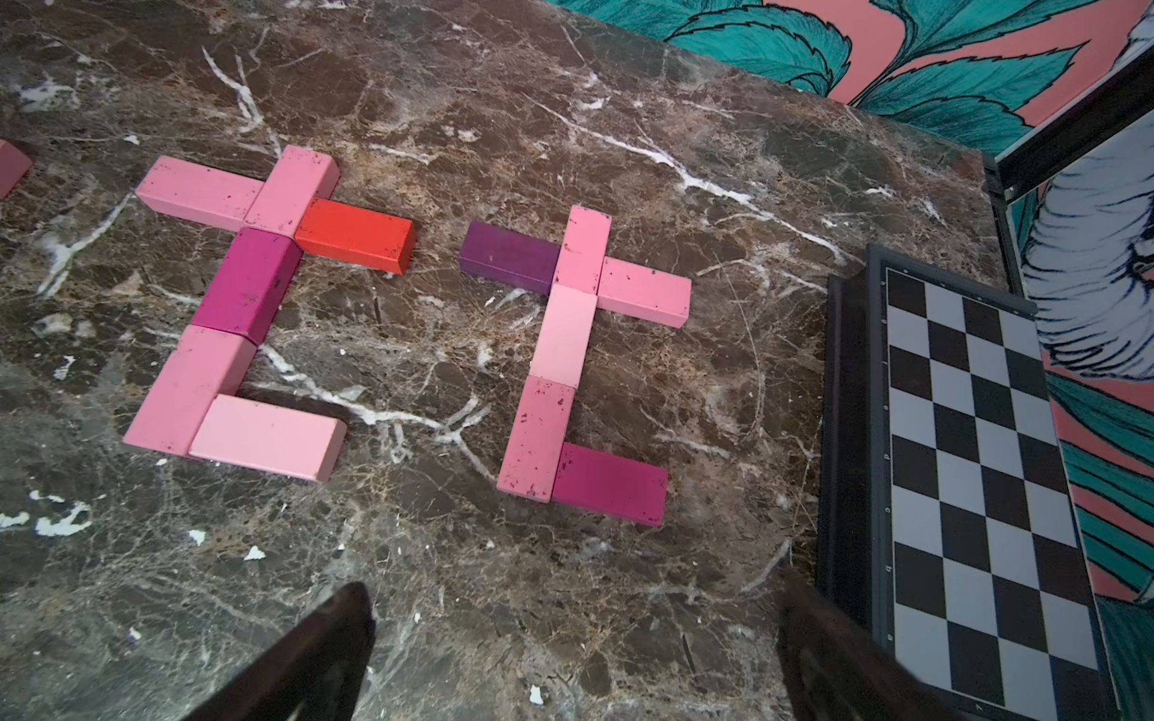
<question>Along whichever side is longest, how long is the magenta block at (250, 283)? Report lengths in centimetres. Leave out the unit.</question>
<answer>5.8</answer>
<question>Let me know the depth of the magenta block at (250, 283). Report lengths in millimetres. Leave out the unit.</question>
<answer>223</answer>
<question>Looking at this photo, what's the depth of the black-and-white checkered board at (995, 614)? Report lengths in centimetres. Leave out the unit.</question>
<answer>20.4</answer>
